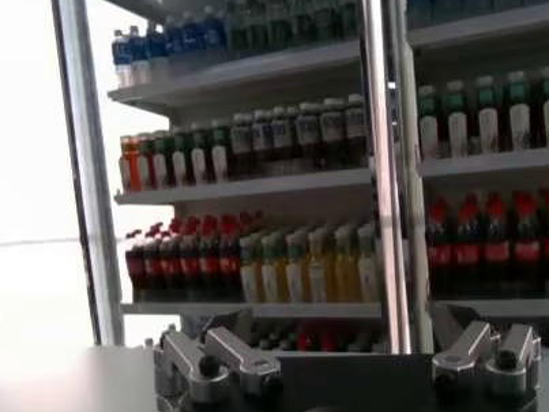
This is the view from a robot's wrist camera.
the spot at 328,257 distance from viewpoint: 1.25 m.
camera range gap the spot at 135,160 over the spot at 454,38: 0.47 m.
depth of the spot at 296,89: 1.55 m.
viewer distance to the spot at 416,7: 1.08 m.
true distance the spot at 296,89 to the spot at 135,160: 0.58 m.
Euclidean the spot at 416,7–the spot at 454,38: 0.12 m.
depth reading for the spot at 101,27: 2.33 m.
